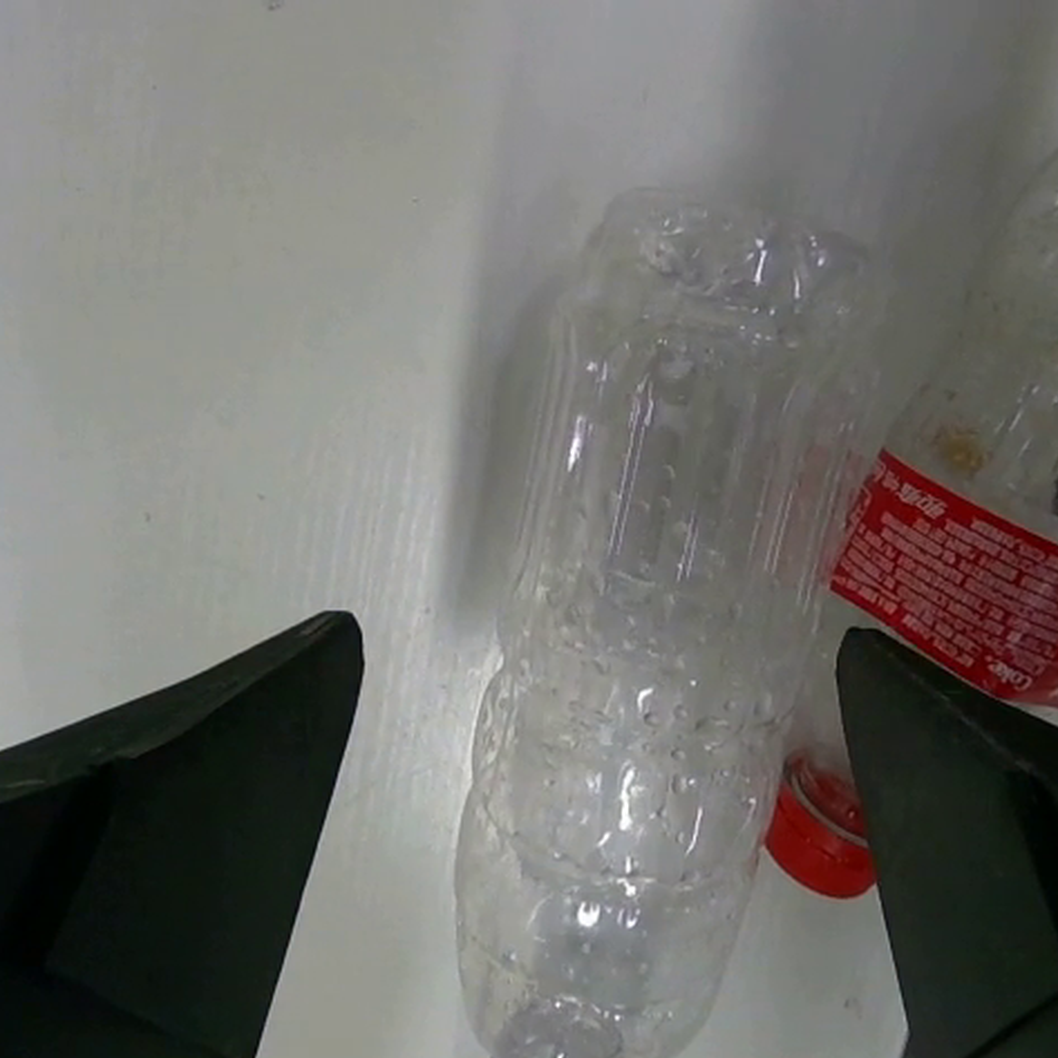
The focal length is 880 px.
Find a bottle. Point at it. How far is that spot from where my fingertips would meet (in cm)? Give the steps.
Where the fingertips would meet: pixel (594, 643), depth: about 14.9 cm
Bottle: pixel (703, 403), depth: about 20.2 cm
Forward = object depth - fingertip depth = 20.2 - 14.9 = 5.3 cm
Right of the fingertips: about 2.3 cm
Down from the fingertips: about -4.9 cm
Distance = sqrt(forward^2 + right^2 + down^2) = sqrt(5.3^2 + 2.3^2 + (-4.9)^2) = 7.6 cm
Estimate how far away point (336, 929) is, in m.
0.231
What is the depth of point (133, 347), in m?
0.208
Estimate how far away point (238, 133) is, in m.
0.198
